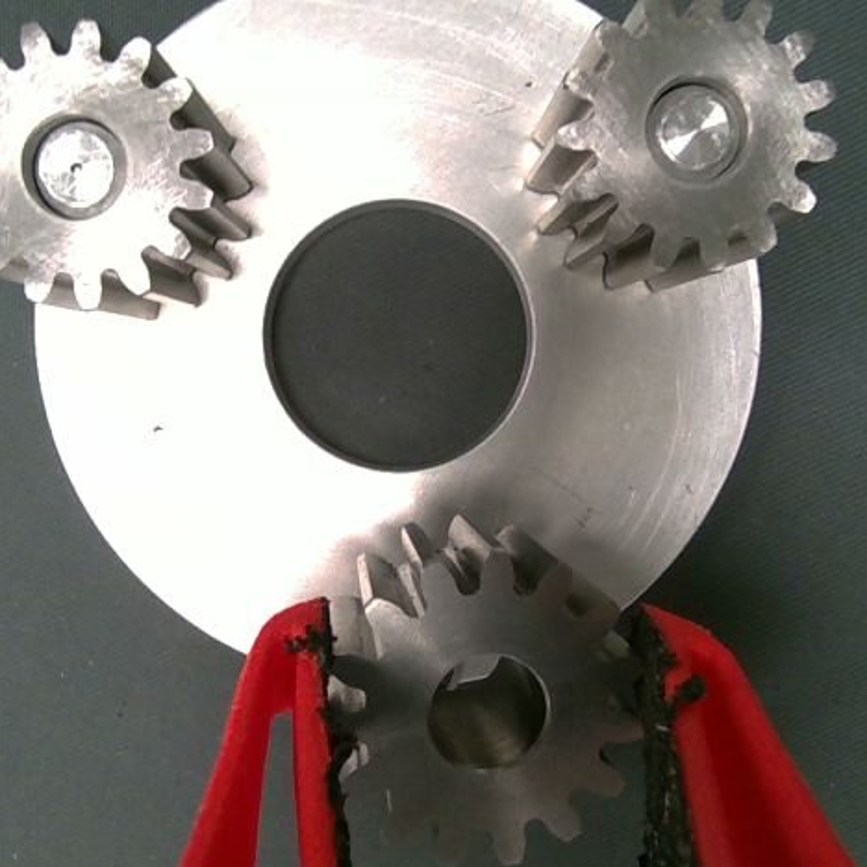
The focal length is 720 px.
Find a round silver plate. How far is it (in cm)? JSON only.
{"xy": [354, 102], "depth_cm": 13.1}
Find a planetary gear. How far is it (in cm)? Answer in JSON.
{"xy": [488, 671], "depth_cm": 9.9}
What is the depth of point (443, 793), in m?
0.088
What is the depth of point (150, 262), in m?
0.110
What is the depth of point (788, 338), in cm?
14.3
